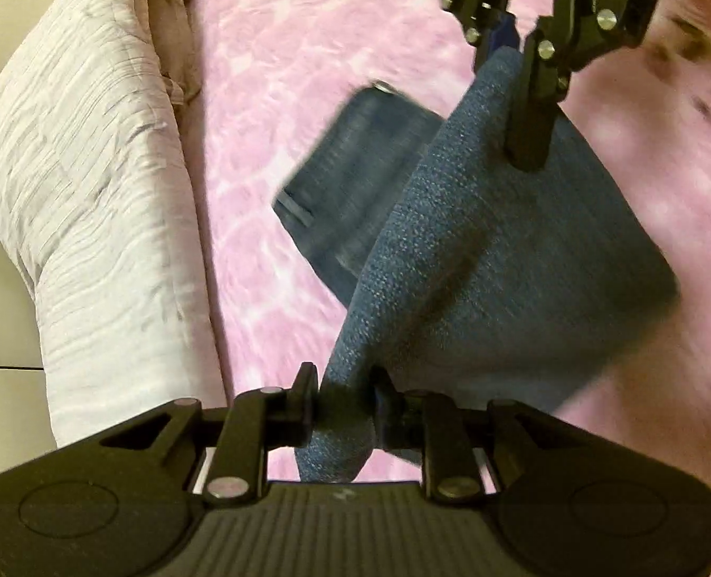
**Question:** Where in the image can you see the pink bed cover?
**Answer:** <267, 102>

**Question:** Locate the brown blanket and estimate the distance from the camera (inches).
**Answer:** I don't see a brown blanket.

